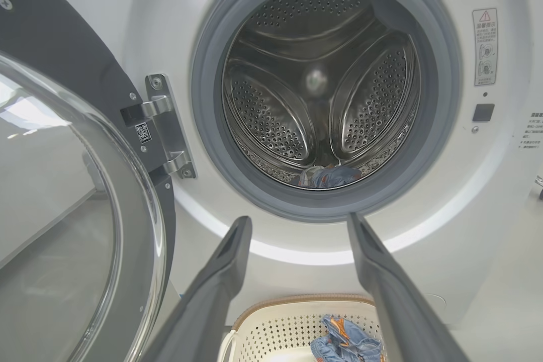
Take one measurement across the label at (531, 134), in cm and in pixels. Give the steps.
Real size ≈ 4.8 cm
Edges: (525, 149), (542, 113)
Size in pixels = √((542 - 525)² + (149 - 113)²) = 40 px
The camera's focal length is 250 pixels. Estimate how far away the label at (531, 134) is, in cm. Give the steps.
Distance = focal length × real size / size in pixels = 250 × 4.8 / 40 = 30.0 cm
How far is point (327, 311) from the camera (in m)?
0.47
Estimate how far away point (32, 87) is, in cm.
13.9
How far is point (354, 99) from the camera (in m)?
0.66
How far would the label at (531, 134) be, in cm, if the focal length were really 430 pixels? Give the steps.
Distance = focal length × real size / size in pixels = 430 × 4.8 / 40 = 51.6 cm
